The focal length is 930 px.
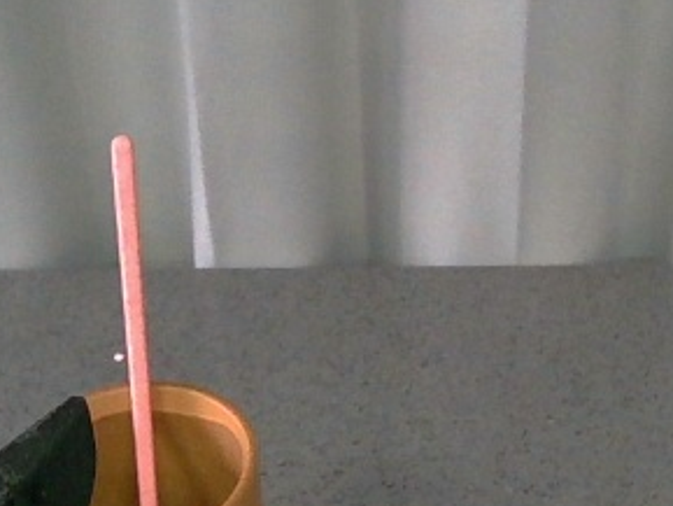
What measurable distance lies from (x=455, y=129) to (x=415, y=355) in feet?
0.48

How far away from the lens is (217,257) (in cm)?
64.5

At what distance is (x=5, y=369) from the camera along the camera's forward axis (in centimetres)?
56.2

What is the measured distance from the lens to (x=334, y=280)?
2.063 ft

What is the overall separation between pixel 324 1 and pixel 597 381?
0.906 feet

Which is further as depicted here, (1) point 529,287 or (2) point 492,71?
(1) point 529,287

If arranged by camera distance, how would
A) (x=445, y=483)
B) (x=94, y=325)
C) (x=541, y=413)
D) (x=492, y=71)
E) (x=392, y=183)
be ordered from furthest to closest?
(x=392, y=183) > (x=94, y=325) > (x=492, y=71) > (x=541, y=413) > (x=445, y=483)

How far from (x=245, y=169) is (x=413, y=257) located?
136 mm

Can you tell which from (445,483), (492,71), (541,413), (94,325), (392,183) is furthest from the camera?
(392,183)

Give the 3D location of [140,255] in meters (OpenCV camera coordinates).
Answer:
(-0.070, 0.001, 0.336)

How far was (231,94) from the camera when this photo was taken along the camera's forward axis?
0.57m

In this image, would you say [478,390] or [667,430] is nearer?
[667,430]

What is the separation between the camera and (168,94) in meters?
0.61

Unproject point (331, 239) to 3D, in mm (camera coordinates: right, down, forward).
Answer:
(-3, -10, 648)

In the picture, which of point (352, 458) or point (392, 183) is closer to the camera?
point (352, 458)

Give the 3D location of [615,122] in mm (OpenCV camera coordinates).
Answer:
(183, -85, 596)

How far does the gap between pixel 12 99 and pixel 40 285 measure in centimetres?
12.7

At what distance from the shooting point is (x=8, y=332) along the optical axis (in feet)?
1.95

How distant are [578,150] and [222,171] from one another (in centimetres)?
23.2

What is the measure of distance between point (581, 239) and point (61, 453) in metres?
0.58

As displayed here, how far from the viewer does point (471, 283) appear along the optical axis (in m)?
0.62

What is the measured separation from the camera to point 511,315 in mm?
588

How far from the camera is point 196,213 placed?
0.63m
